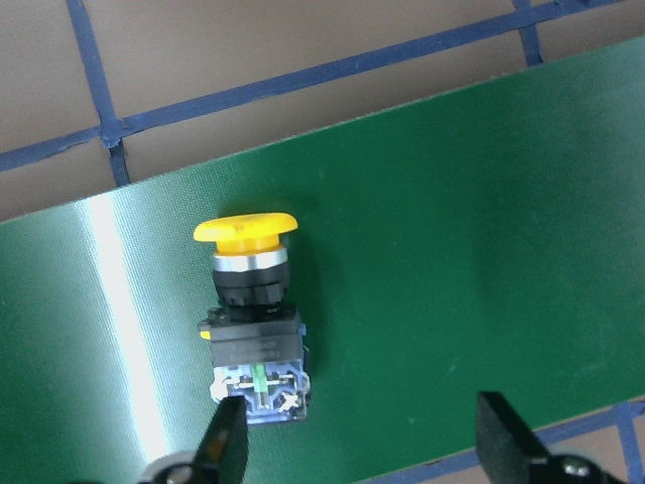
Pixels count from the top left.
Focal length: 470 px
- Depth estimate for the yellow-capped button at (240, 234), please. Tell me briefly.
- The yellow-capped button at (240, 234) has a depth from the camera of 18 cm.
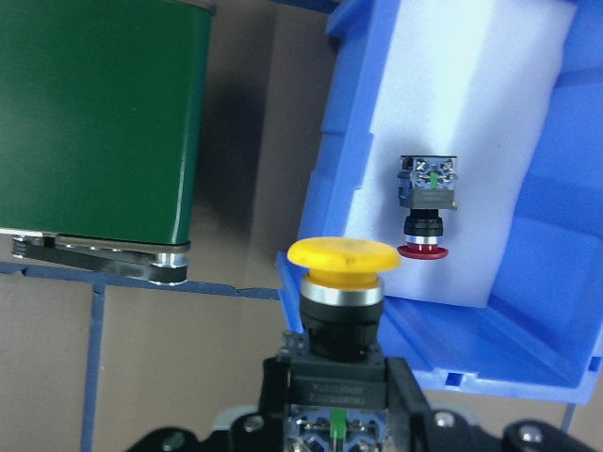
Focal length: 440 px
- Depth estimate for the yellow-capped button, please. Tell me briefly.
- The yellow-capped button has a depth from the camera of 15 cm.
